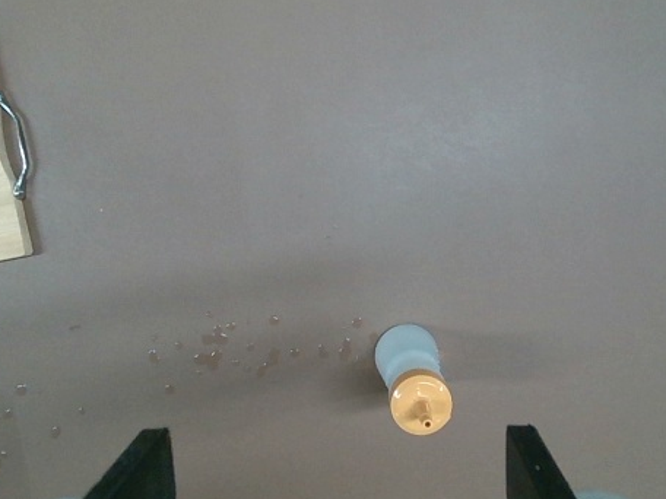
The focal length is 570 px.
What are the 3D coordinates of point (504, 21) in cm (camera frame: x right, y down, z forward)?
(18.9, -25.1, 59.8)

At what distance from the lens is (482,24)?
23.59 inches

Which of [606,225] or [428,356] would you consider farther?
[606,225]

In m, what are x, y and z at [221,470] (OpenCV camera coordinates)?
(-0.125, 0.251, 0.661)

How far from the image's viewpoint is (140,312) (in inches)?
25.51

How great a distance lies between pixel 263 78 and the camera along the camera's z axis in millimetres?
616

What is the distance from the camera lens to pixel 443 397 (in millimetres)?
479

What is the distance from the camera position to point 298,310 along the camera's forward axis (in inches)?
25.17

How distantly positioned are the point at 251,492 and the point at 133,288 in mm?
268

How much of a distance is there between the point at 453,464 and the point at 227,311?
313 millimetres

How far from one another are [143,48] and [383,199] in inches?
12.06

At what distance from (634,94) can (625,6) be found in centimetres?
9.7

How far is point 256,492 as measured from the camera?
0.662 metres

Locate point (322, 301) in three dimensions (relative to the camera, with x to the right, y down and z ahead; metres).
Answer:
(-0.011, 0.058, 0.637)

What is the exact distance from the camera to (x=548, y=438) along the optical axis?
2.105 feet

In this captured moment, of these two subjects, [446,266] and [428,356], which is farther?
[446,266]

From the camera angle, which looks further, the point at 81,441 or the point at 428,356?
the point at 81,441

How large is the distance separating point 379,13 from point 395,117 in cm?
11.4

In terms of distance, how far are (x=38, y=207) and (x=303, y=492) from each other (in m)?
0.434

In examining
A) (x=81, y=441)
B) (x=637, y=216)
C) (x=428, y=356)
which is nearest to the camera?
(x=428, y=356)

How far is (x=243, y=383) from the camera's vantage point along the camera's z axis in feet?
2.134

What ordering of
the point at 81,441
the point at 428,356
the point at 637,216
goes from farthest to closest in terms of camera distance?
the point at 81,441 → the point at 637,216 → the point at 428,356

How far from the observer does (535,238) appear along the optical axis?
62.0 cm
